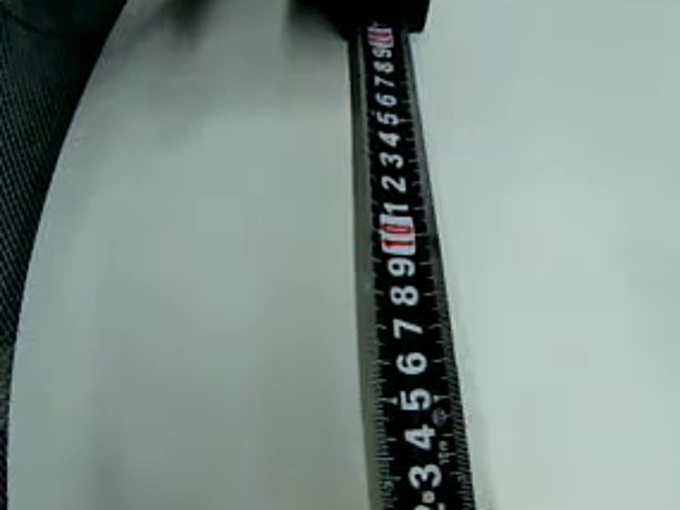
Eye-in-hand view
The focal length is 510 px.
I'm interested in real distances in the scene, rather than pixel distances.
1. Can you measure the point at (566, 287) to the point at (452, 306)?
36 millimetres
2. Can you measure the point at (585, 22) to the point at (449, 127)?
93 millimetres
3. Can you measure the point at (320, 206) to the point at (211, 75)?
96 millimetres
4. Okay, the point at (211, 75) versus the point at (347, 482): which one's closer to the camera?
the point at (347, 482)
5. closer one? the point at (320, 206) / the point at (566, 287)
the point at (566, 287)
